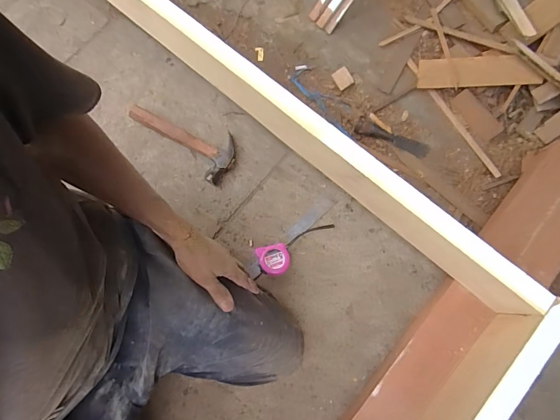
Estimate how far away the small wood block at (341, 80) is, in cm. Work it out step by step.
Edge pixels: (337, 69), (348, 87)
Physical span ≈ 5.3 cm
Span in pixels = sqrt((348 - 337)^2 + (87 - 69)^2) = 21 px
Focal length ≈ 360 px
Distance from the camera = focal length * physical span / span in pixels = 360 * 5.3 / 21 = 90.9 cm
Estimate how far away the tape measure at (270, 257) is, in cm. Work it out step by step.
Edge pixels: (255, 255), (290, 255)
Physical span ≈ 7.4 cm
Span in pixels = 290 - 255 = 35 px
Distance from the camera = focal length * physical span / span in pixels = 360 * 7.4 / 35 = 76.1 cm
